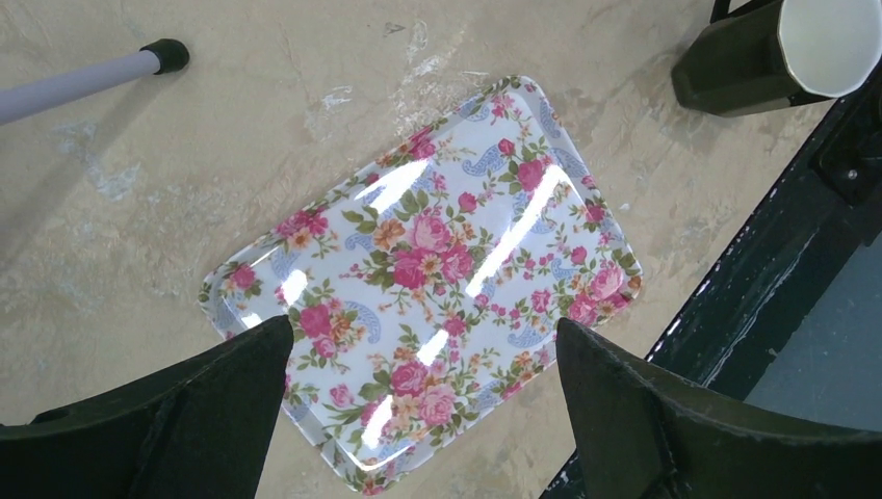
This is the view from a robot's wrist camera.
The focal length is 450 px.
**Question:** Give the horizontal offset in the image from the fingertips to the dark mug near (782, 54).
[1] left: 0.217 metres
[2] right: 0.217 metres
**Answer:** [2]

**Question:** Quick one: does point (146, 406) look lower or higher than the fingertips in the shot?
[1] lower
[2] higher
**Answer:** [1]

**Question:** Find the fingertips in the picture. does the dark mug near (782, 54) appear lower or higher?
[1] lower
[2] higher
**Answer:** [2]

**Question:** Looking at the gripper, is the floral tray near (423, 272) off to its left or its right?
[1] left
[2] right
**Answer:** [1]

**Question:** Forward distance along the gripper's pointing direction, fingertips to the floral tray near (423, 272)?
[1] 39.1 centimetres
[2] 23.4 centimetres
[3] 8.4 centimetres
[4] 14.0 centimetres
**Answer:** [4]

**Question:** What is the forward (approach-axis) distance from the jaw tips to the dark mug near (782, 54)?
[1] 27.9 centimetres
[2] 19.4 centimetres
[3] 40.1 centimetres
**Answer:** [2]

